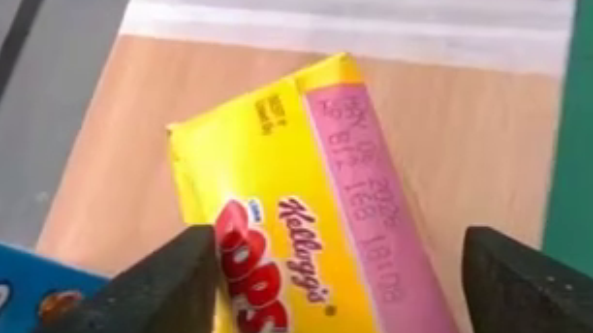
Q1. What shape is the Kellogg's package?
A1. A rectangular box

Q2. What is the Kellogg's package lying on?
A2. It is lying on a flat, light brown surface.

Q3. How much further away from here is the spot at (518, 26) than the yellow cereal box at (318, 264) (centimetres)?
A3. 13.5

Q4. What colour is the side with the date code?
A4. The side with the date code is pink.

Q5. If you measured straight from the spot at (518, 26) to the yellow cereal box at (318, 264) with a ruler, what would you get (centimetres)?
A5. 17.2

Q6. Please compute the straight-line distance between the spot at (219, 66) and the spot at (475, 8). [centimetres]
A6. 10.7

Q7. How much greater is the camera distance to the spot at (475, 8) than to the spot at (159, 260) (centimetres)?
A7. 15.5

